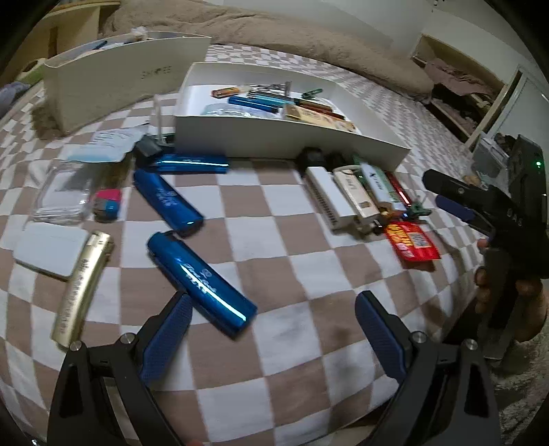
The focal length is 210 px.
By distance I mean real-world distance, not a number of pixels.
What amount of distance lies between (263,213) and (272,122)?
3.44 inches

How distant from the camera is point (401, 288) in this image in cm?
16.0

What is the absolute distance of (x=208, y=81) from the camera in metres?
0.317

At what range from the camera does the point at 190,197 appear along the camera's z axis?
163mm

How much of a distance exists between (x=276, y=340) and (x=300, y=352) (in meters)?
0.017

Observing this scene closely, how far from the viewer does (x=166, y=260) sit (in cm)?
11.3

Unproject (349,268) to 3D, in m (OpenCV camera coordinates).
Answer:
(0.061, 0.027, 0.158)

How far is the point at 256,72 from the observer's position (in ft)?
1.079

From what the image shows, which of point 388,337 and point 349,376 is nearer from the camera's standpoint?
point 388,337

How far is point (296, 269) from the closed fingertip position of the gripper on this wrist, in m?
0.025

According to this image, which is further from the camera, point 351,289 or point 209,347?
point 351,289

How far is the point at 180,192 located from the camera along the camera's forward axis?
6.40 inches

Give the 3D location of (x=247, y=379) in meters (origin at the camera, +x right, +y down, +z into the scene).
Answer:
(-0.014, 0.080, 0.096)

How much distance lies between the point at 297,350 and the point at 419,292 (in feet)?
0.454

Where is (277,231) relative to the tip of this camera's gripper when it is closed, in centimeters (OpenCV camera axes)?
(0.4, -3.7, 3.3)

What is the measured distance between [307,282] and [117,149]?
0.637ft

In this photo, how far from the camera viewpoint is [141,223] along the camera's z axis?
13.3cm

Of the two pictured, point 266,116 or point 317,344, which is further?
point 266,116

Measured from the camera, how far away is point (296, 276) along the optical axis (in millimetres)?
143

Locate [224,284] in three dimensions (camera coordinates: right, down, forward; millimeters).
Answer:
(-27, 28, 114)

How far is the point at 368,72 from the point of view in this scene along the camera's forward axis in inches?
31.03

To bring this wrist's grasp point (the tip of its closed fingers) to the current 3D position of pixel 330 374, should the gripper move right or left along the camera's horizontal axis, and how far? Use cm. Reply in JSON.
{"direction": "right", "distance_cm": 3.7}

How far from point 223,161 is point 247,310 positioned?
0.140 m

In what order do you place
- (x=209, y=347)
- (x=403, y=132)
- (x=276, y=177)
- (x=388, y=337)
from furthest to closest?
(x=403, y=132) → (x=276, y=177) → (x=209, y=347) → (x=388, y=337)

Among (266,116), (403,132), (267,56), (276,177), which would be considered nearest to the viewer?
(276,177)

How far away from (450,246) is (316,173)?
0.744 feet

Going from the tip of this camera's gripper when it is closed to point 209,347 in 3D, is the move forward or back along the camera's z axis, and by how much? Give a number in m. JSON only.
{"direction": "back", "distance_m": 0.029}
